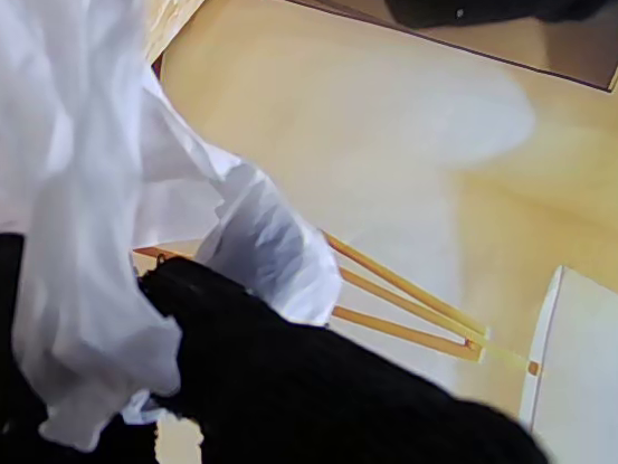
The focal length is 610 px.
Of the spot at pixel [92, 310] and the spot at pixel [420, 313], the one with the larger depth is the spot at pixel [420, 313].
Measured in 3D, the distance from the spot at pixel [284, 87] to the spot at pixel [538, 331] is 321 millimetres.
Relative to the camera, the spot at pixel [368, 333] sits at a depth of 544 millimetres.
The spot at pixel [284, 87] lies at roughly 656 millimetres from the camera.
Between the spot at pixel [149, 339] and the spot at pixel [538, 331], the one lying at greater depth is the spot at pixel [538, 331].
